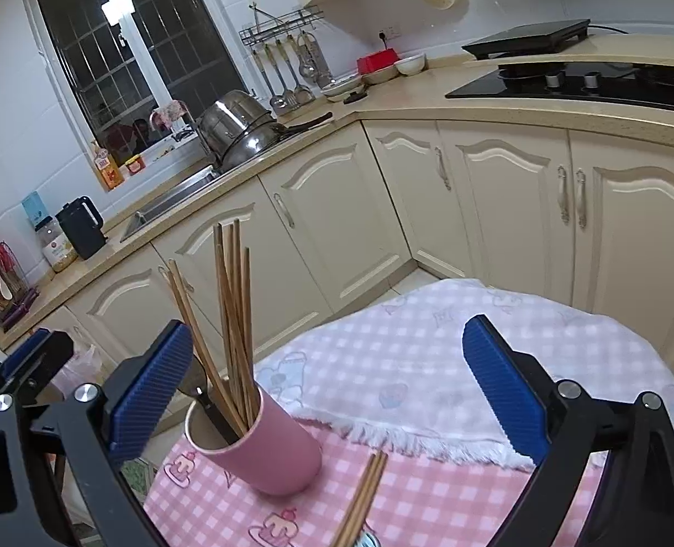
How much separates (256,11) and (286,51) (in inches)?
10.73

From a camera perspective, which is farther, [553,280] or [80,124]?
[80,124]

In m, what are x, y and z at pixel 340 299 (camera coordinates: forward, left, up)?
(1.440, -0.013, -0.112)

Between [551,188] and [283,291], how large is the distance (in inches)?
38.80

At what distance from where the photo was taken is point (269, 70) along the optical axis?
144.6cm

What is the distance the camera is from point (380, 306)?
44.1 centimetres

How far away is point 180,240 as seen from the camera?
1.05 m

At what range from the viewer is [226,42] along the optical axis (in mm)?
1348

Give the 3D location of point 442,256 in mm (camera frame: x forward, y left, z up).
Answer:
(1292, -411, 60)

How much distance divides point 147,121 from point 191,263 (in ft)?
2.85

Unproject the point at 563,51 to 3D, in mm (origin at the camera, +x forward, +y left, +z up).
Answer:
(510, -518, 468)

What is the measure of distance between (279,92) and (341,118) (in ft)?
1.99

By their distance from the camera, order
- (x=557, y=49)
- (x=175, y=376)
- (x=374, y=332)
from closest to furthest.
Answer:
1. (x=175, y=376)
2. (x=374, y=332)
3. (x=557, y=49)

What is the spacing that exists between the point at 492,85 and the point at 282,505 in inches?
38.38

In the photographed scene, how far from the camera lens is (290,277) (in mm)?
1291

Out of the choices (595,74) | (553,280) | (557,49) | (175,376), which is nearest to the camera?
(175,376)

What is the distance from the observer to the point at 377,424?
0.31 m

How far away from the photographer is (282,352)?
44.7 cm

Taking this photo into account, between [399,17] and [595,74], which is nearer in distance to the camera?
[595,74]

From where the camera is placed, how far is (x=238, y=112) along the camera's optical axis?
1.20 m

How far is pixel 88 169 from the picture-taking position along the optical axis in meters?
1.24

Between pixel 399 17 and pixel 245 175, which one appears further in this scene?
pixel 399 17

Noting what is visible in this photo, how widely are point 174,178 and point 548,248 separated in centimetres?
154.5
